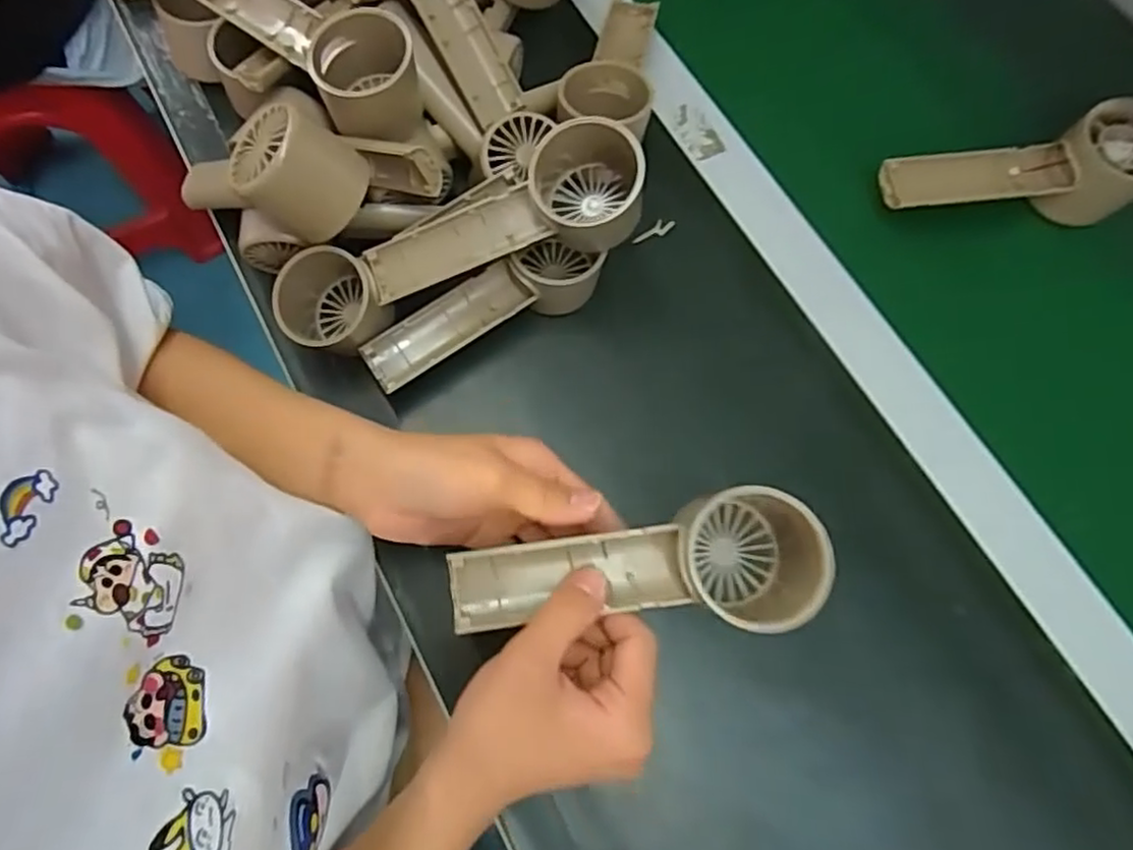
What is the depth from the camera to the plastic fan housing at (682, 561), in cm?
31.4
